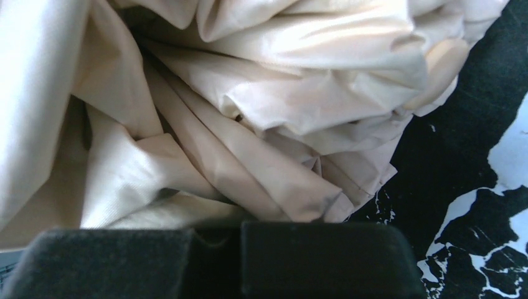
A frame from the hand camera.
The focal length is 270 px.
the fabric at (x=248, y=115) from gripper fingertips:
0.087 metres.
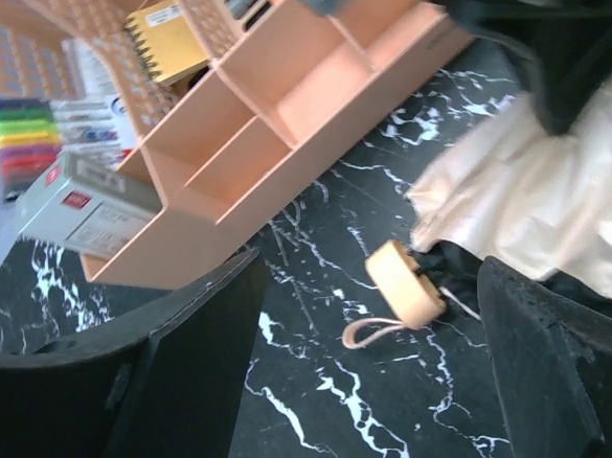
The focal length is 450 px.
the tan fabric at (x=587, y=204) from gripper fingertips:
0.119 metres.
